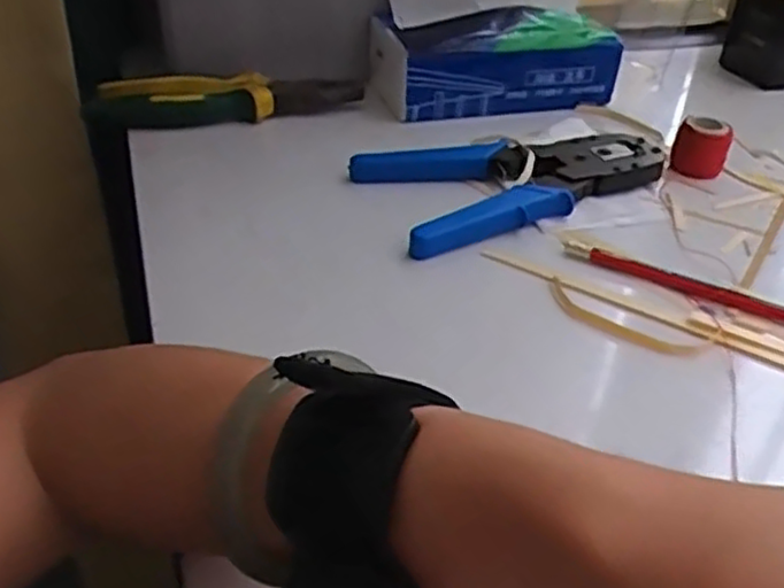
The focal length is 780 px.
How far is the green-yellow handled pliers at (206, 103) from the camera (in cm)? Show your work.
Edges: (83, 103), (363, 96)
True span parallel to the image plane ≈ 20.2 cm
Apparent span = √((363 − 83)² + (103 − 96)²) = 280 px
Depth = focal length × true span / apparent span = 780 × 20.2 / 280 = 56.3 cm
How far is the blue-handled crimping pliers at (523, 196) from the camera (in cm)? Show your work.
Edges: (351, 181), (664, 149)
True span parallel to the image plane ≈ 19.8 cm
Apparent span = √((664 − 351)² + (181 − 149)²) = 315 px
Depth = focal length × true span / apparent span = 780 × 19.8 / 315 = 49.0 cm
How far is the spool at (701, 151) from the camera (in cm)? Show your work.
Edges: (711, 117), (690, 178)
True span parallel to the image plane ≈ 4.3 cm
Apparent span = √((711 − 690)² + (178 − 117)²) = 65 px
Depth = focal length × true span / apparent span = 780 × 4.3 / 65 = 51.6 cm
